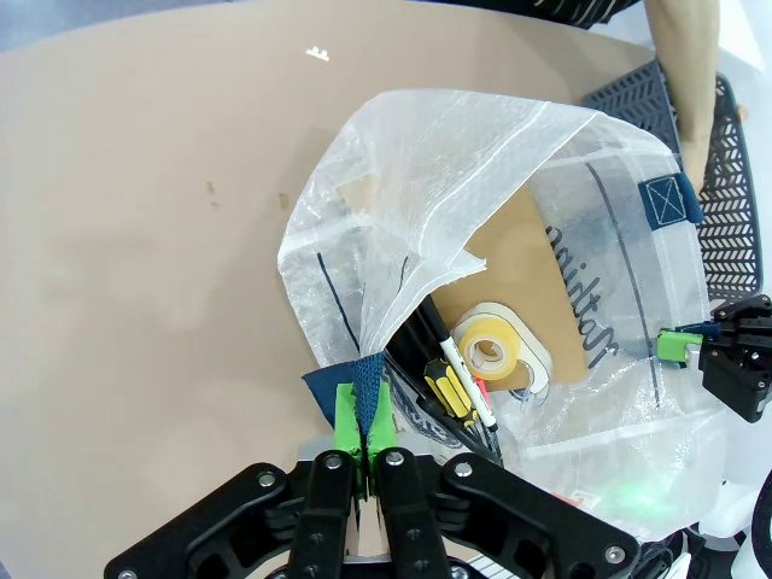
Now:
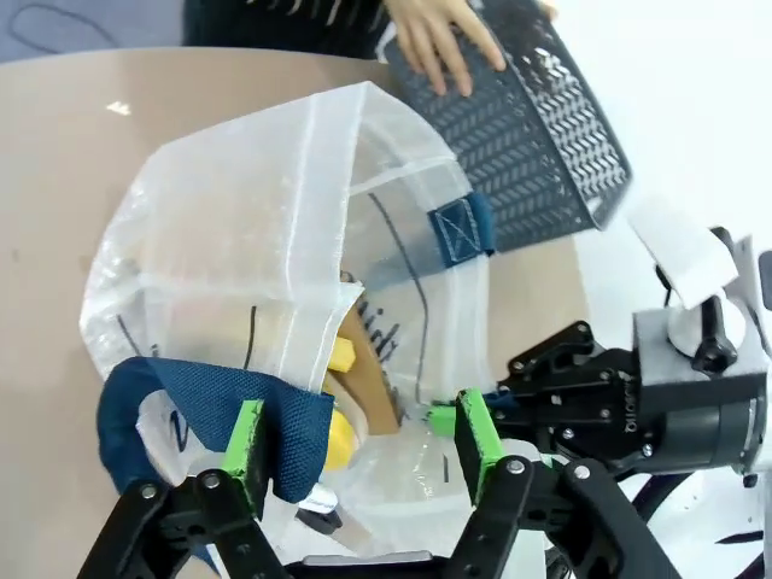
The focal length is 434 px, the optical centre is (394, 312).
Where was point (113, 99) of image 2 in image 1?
[312, 44]
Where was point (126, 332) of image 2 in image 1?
[324, 269]
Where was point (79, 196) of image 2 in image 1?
[278, 136]
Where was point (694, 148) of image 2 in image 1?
out of view
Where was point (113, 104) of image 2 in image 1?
[312, 49]
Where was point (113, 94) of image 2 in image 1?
[312, 39]
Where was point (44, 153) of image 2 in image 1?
[240, 93]
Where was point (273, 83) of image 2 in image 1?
[470, 40]
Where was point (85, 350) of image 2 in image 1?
[277, 283]
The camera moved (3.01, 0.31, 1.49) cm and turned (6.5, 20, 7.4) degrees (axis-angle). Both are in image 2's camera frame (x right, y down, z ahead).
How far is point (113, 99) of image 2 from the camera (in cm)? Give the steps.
Same point in image 1: (312, 44)
Lens distortion: too large to triangulate
Estimated depth ≈ 29.3 cm
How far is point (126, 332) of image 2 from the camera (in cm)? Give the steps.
Same point in image 1: (324, 269)
Lens distortion: too large to triangulate
Estimated depth ≈ 28.5 cm
